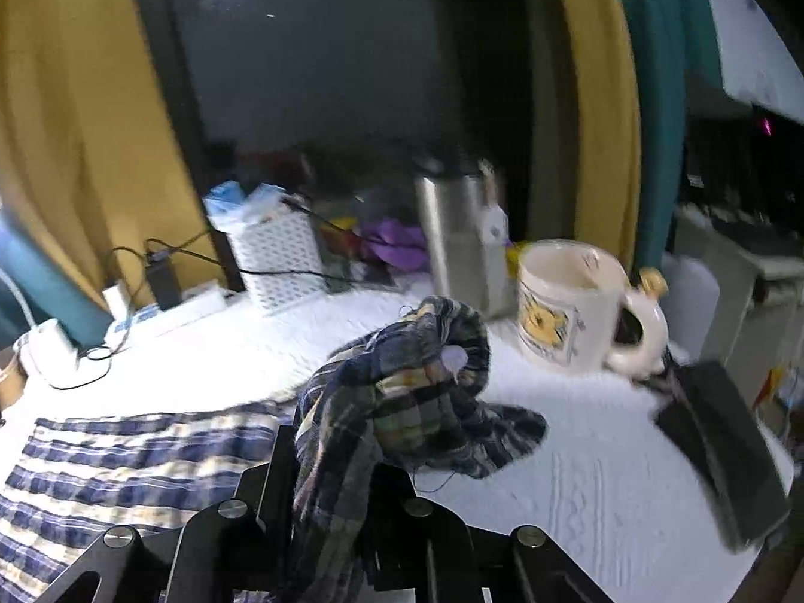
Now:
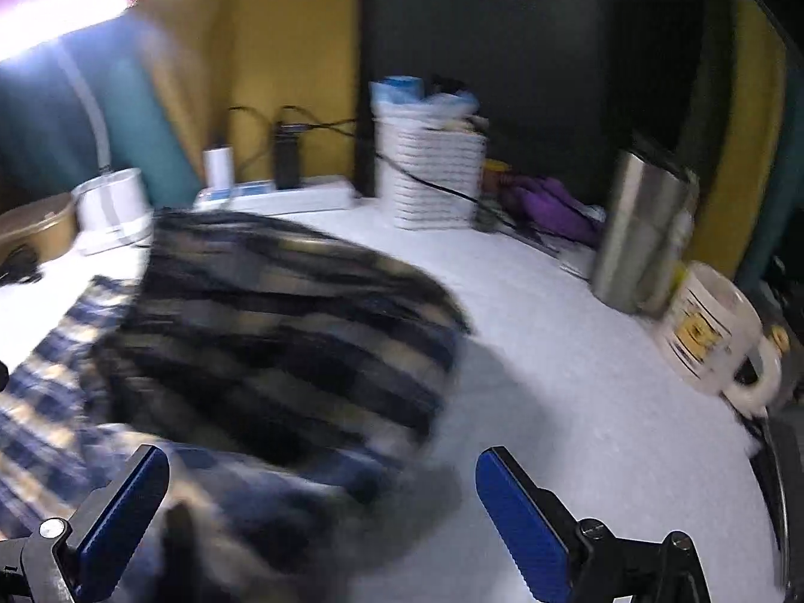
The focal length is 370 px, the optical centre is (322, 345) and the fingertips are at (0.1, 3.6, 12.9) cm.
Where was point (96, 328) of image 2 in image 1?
[44, 460]
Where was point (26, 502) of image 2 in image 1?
[13, 582]
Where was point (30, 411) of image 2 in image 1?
[9, 524]
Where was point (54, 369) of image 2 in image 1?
[21, 494]
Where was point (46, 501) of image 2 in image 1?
[24, 579]
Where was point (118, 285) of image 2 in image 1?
[53, 424]
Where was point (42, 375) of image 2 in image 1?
[14, 499]
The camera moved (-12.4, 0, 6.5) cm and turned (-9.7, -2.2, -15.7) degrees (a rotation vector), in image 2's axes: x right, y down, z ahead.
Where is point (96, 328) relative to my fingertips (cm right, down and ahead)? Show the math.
Same point in image 1: (44, 460)
Lens distortion: too large to triangulate
Depth by eye ≈ 26.0 cm
Right of the camera ≈ -18.4 cm
Down from the camera ≈ -1.4 cm
Offset = (right, down, depth) - fingertips = (-18.4, -1.4, 26.0) - (0.1, 3.6, 12.9) = (-18.5, -5.0, 13.1) cm
Between the fingers? no
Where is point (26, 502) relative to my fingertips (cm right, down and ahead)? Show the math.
Same point in image 1: (13, 582)
Lens distortion: too large to triangulate
Depth by eye ≈ 15.0 cm
Right of the camera ≈ -17.4 cm
Down from the camera ≈ 9.2 cm
Offset = (right, down, depth) - fingertips = (-17.4, 9.2, 15.0) - (0.1, 3.6, 12.9) = (-17.5, 5.6, 2.1) cm
Between the fingers? no
